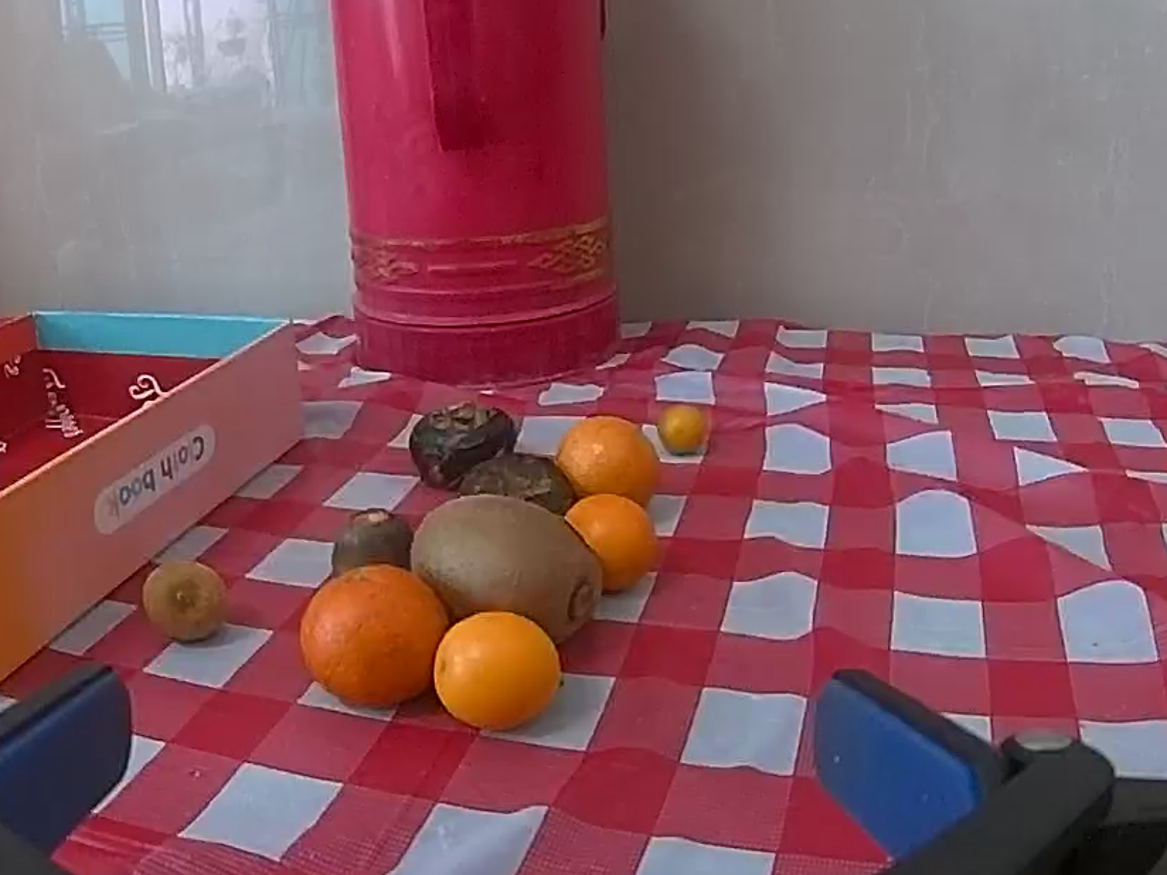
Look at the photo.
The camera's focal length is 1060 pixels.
[request] Would pulling the small orange at x=373, y=626 toward the small brown fruit at x=184, y=593 mean dragging it to the left in the image? Answer in JSON.
[reply] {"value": "yes"}
[request] A cursor meant for the small brown fruit at x=184, y=593 was placed on the small orange at x=373, y=626 by mistake. Which direction, as seen in this photo, corrects it: right or left? Answer in JSON.
[reply] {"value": "left"}
